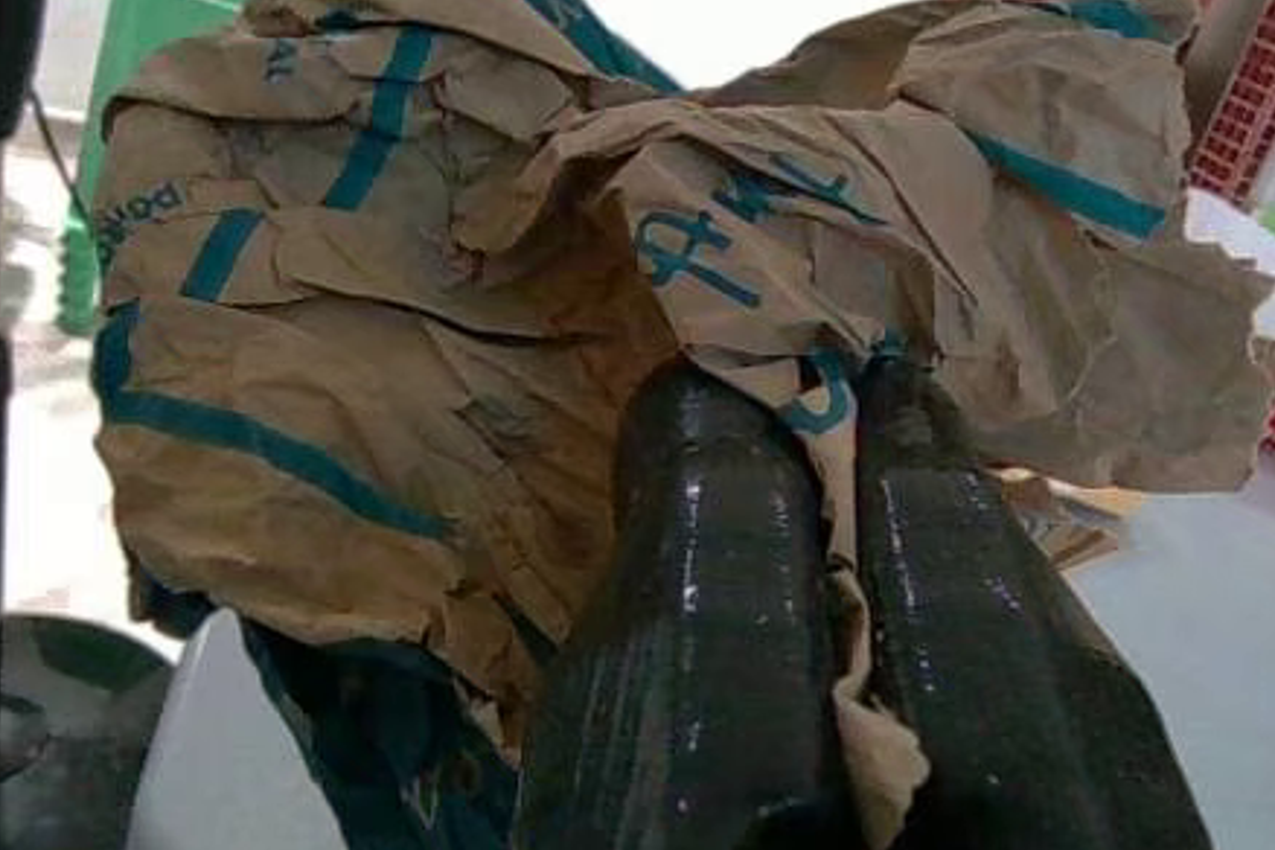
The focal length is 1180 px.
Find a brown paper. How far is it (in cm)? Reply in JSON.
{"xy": [365, 382], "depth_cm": 11.3}
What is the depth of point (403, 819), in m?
0.102
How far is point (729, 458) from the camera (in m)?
0.079
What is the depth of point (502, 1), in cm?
13.3
